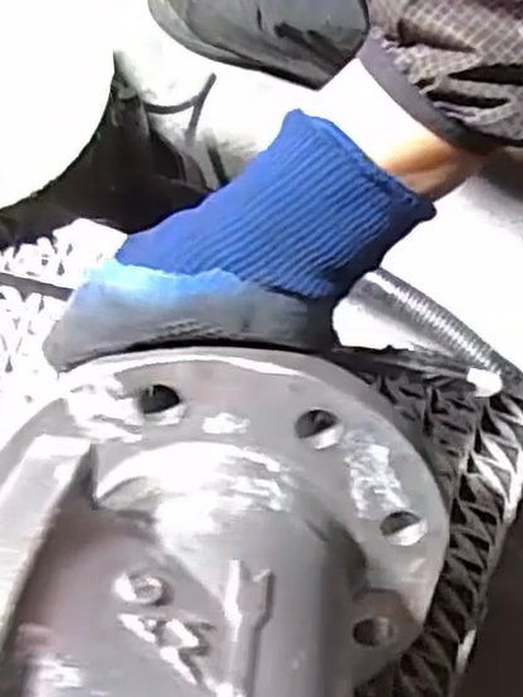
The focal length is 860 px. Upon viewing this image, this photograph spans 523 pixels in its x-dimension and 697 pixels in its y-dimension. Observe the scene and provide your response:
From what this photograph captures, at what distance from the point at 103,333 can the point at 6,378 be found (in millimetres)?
194

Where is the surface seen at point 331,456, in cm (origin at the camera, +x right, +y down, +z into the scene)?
(2.9, 4.1, 35.6)

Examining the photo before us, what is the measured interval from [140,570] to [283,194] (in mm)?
128

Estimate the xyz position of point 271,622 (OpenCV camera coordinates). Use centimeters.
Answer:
(0.5, 8.6, 29.9)

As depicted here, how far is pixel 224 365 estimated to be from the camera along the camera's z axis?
0.34 m

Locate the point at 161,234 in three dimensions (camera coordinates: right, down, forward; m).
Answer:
(-0.037, -0.043, 0.328)

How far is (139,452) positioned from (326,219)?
125mm

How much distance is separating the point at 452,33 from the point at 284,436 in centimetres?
17.1

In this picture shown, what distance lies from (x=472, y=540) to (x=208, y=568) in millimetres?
190

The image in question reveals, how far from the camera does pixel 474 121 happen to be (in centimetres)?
26.9

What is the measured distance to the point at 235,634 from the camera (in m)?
0.29

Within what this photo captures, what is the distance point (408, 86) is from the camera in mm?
274

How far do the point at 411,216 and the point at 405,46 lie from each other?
0.06m

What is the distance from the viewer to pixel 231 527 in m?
0.33

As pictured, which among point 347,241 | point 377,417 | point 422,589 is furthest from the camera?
point 422,589

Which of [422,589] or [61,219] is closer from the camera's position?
[422,589]

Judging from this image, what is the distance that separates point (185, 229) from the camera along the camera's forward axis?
0.32 metres

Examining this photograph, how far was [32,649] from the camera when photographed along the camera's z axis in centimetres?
25.3

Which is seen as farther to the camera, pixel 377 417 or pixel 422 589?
pixel 422 589

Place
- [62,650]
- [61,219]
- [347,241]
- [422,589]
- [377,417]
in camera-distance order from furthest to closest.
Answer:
1. [61,219]
2. [422,589]
3. [377,417]
4. [347,241]
5. [62,650]

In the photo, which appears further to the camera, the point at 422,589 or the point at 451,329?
the point at 451,329

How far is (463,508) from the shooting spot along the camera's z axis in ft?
1.49

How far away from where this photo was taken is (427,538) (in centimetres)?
37.6
